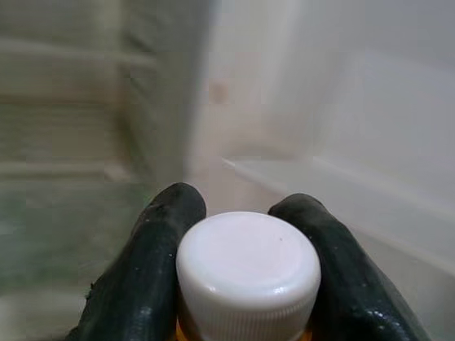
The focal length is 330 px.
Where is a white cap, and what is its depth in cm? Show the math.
Pixel: (249, 273)
Endpoints: (180, 288), (317, 288)
Span in the image = 317 - 180 = 137 px
Real span ≈ 2.6 cm
Depth = focal length · real span / span in the image = 330 · 2.6 / 137 = 6.3 cm
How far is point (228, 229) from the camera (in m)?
0.069
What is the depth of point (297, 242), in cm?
6.7
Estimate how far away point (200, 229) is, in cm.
6.9
